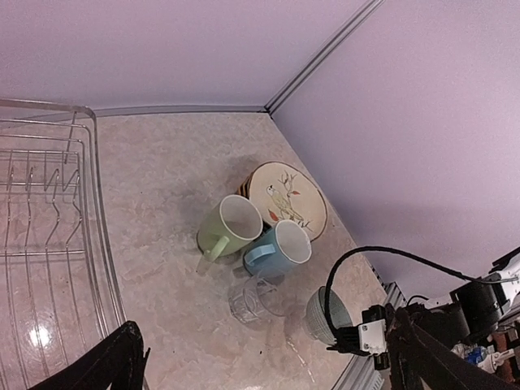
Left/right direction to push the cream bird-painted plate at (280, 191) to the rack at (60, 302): left.
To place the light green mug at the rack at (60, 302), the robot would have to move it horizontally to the left in the image.
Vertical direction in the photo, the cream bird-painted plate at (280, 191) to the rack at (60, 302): down.
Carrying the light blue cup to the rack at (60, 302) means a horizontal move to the left in the frame.
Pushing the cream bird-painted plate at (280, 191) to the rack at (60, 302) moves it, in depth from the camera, closer
